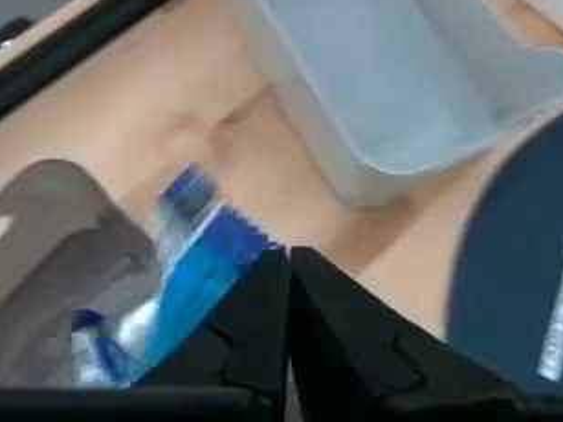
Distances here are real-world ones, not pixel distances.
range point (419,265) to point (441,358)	31.1 centimeters
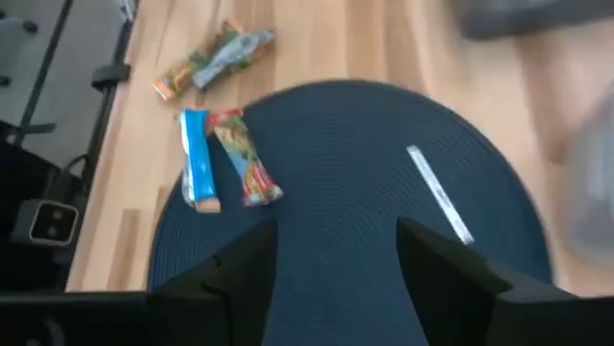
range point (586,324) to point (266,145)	31.8 centimeters
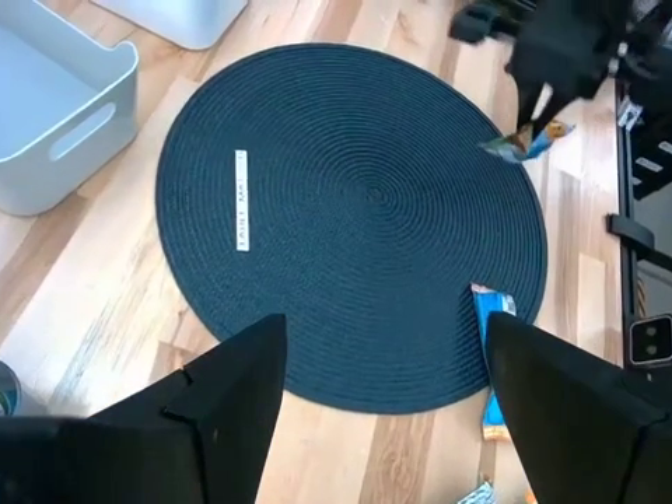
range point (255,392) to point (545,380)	5.1 centimeters
